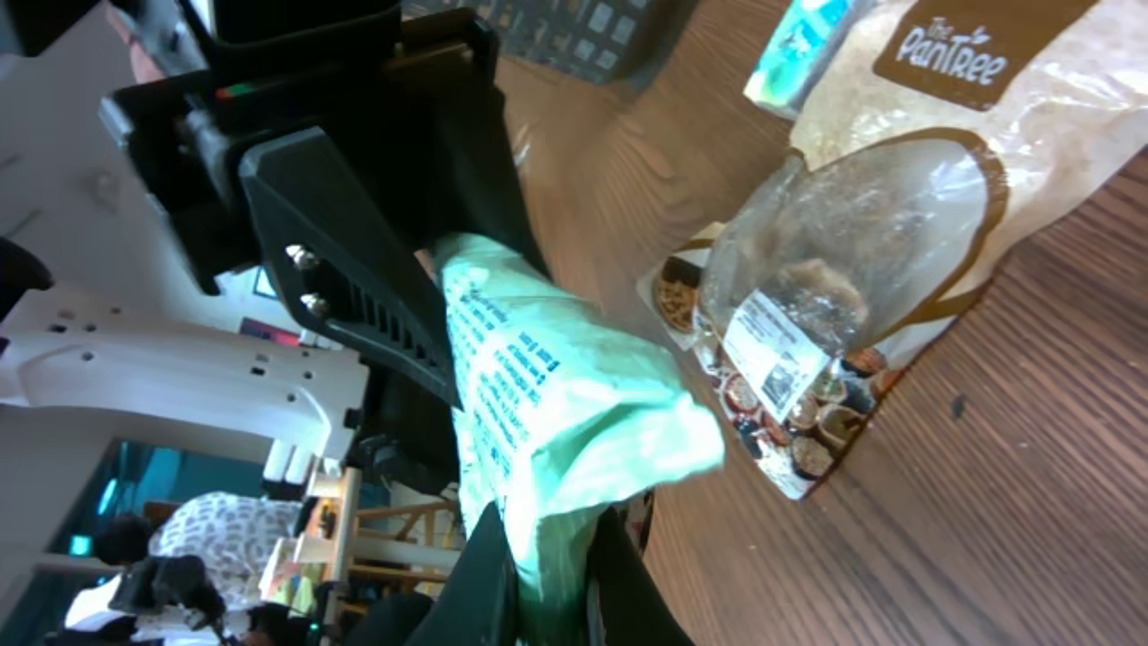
Query: Check whether the width of the white barcode label is under 10 cm. True or false?
Result: true
Query: please estimate depth for the white barcode label
Result: 25.2 cm
Query: Give me the direct distance from the white barcode label @ (779,359) to the pale green packet @ (583,427).
Result: 20.8 cm
